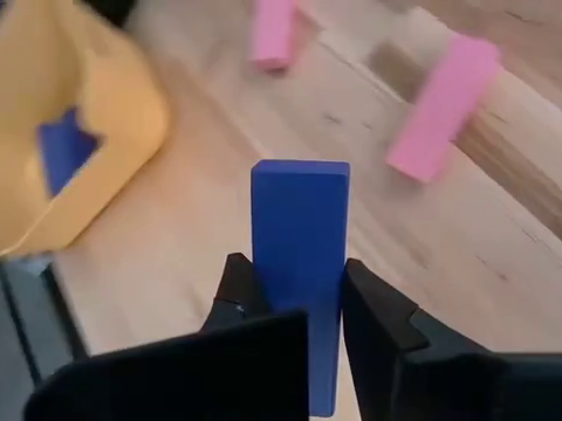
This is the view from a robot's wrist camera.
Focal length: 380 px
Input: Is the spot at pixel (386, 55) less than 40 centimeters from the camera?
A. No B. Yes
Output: B
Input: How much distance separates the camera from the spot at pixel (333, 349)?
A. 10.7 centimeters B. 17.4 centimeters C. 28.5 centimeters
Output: A
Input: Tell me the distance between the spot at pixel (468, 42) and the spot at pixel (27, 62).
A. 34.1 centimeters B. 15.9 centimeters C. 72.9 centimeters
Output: A
